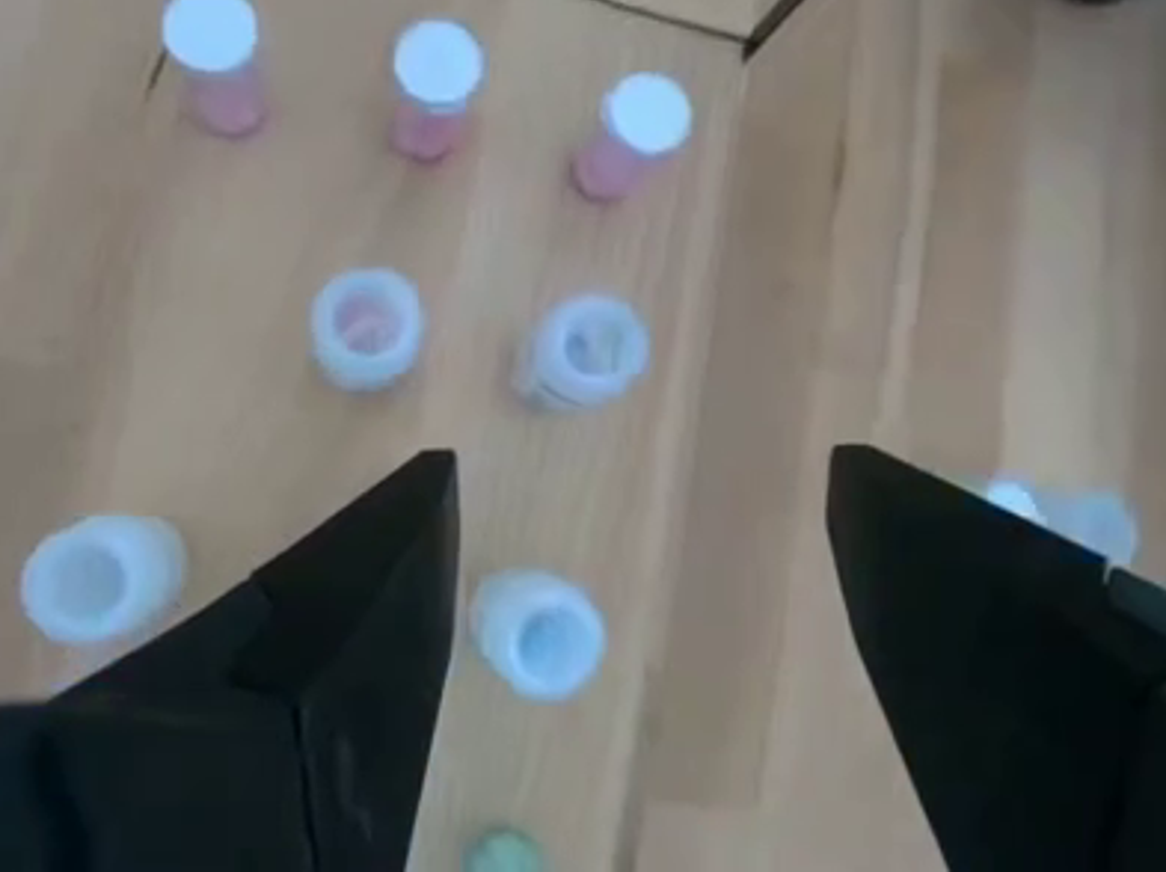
**Question:** How wide must the gripper open to fit around the pink medicine bottle located at (437, 51)?
A: 0.034 m
B: 0.023 m
**Answer:** B

